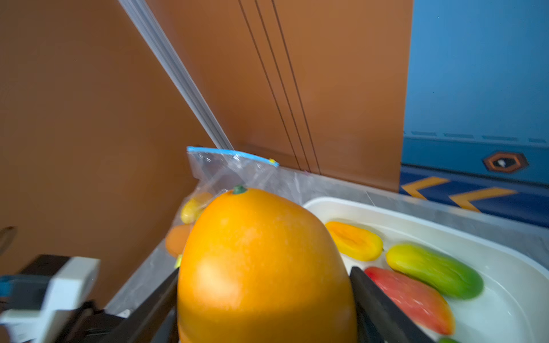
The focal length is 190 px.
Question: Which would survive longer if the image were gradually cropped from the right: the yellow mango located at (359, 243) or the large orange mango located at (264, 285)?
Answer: the large orange mango

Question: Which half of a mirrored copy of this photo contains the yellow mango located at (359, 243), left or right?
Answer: left

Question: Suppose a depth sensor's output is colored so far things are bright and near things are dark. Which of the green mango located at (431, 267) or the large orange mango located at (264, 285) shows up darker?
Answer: the large orange mango

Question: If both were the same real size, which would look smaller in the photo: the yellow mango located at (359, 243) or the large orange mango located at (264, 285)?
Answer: the yellow mango

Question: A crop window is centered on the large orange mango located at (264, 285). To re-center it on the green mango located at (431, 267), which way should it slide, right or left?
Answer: right

